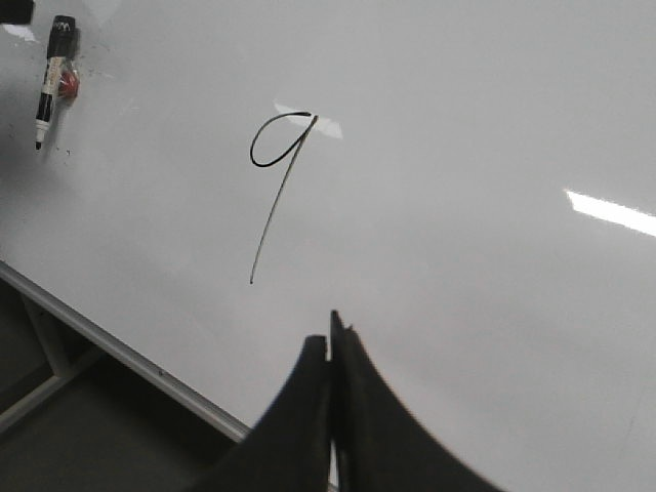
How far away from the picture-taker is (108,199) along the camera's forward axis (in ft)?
1.727

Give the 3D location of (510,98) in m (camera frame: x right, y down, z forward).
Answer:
(0.125, -0.091, 0.342)

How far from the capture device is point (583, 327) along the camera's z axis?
1.055ft

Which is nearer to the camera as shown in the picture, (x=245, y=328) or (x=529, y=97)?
(x=529, y=97)

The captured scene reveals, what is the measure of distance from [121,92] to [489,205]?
1.244 feet

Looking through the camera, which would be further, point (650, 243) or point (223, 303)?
point (223, 303)

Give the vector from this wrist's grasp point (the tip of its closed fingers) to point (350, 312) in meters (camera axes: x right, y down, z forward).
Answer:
(0.017, 0.030, 0.283)

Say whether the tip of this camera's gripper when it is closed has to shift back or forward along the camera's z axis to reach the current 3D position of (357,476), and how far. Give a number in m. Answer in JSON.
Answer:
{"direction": "back", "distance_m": 0.053}

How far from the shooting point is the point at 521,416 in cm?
33.9

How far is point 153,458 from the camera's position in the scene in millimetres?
1127

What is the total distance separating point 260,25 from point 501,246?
10.74 inches

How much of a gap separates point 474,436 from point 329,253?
0.554ft

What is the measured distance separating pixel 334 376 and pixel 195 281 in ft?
1.323

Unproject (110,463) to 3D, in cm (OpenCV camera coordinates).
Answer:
(-46.9, 50.2, 111.4)

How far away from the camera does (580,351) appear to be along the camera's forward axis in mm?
322

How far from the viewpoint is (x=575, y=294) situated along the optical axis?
0.324 m

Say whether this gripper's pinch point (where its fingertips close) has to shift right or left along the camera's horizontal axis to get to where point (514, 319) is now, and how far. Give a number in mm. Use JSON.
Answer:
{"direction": "right", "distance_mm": 124}

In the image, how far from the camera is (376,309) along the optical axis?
0.389m

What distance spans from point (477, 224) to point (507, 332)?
0.076 metres

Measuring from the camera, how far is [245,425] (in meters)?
0.453

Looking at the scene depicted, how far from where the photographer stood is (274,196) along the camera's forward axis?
0.434 m

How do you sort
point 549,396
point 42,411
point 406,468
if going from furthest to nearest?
1. point 42,411
2. point 549,396
3. point 406,468

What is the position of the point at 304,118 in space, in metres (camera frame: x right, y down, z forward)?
(-0.016, -0.096, 0.418)

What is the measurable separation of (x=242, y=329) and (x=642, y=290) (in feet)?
1.004

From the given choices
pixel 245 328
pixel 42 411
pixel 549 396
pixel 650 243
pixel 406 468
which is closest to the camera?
pixel 406 468

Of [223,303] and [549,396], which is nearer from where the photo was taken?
[549,396]

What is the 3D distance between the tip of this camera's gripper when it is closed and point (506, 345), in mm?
260
